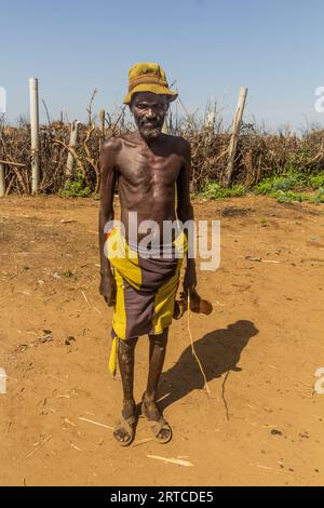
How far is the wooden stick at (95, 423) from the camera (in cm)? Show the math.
Endpoints: (78, 417), (113, 429)
True size ≈ 23.0 cm
Apparent size = √((113 - 78)² + (429 - 417)²) = 37 px
Focal length ≈ 420 px
Distance from the camera = focal length × true size / apparent size = 420 × 23.0 / 37 = 261.1 cm
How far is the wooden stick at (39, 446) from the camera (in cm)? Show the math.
Endpoints: (25, 457), (51, 435)
True size ≈ 19.5 cm
Apparent size = √((51 - 25)² + (457 - 435)²) = 34 px
Distance from the camera = focal length × true size / apparent size = 420 × 19.5 / 34 = 240.9 cm
